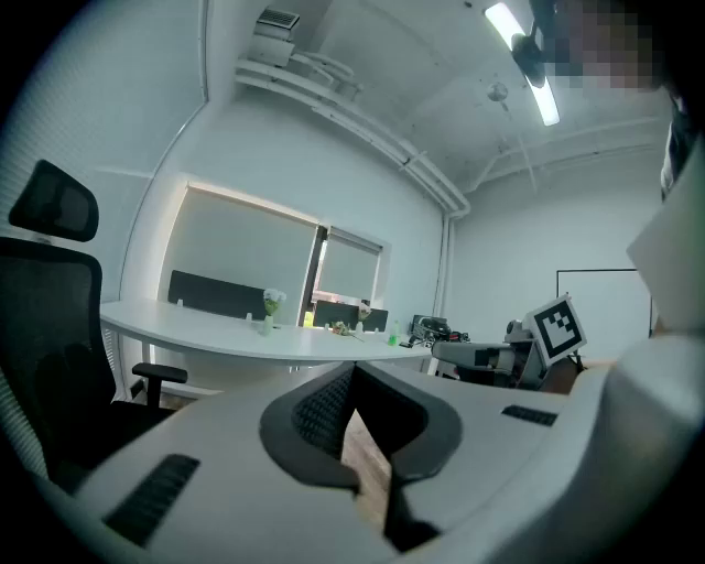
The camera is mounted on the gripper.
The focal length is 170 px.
closer to viewer the spot at pixel (x=253, y=167) vs the spot at pixel (x=441, y=191): The spot at pixel (x=253, y=167)
range to the spot at pixel (x=382, y=338): 1.4 m
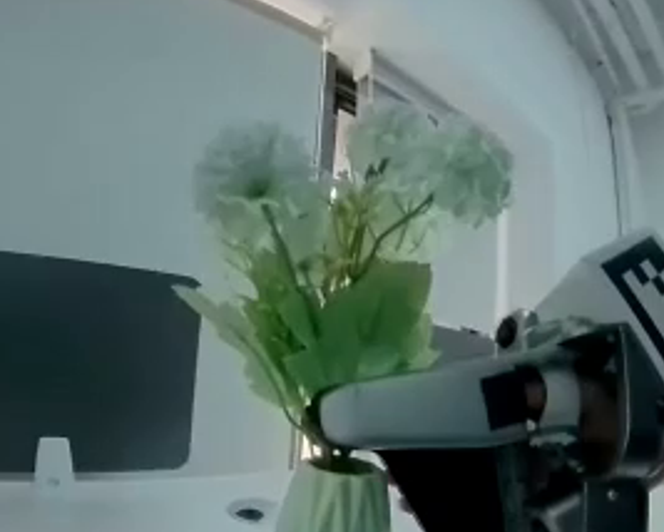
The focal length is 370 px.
closer to viewer the spot at pixel (x=249, y=85) vs the spot at pixel (x=458, y=304): The spot at pixel (x=249, y=85)
range to the spot at pixel (x=620, y=473): 0.1 m
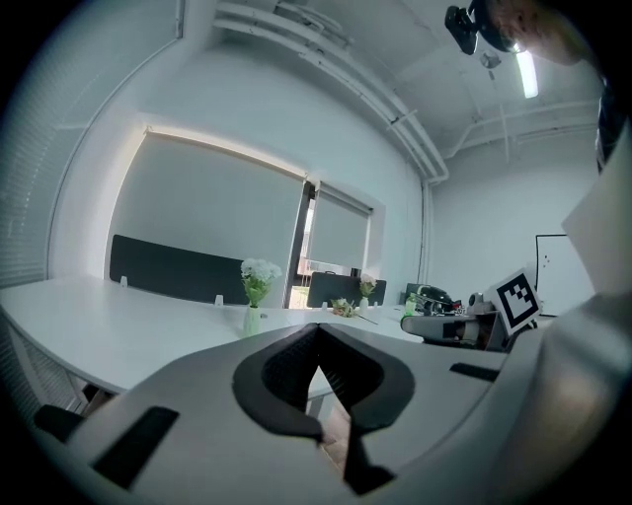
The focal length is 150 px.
closer to viewer the spot at pixel (x=252, y=175) vs the spot at pixel (x=397, y=124): The spot at pixel (x=252, y=175)
range to the spot at pixel (x=234, y=288): 0.7 m
